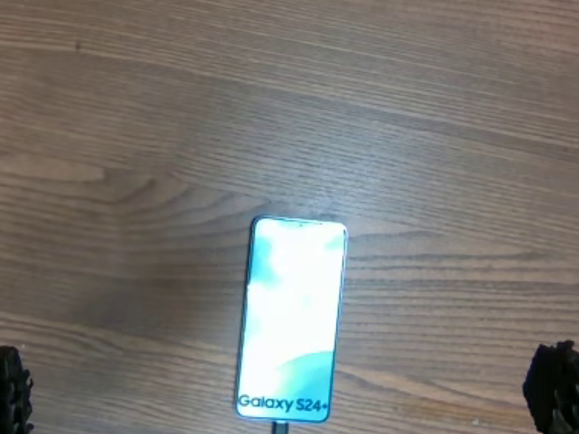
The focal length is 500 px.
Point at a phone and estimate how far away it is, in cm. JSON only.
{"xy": [297, 252], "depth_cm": 39.2}
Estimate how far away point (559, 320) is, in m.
0.42
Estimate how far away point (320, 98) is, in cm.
40.8
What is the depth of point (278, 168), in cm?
40.3
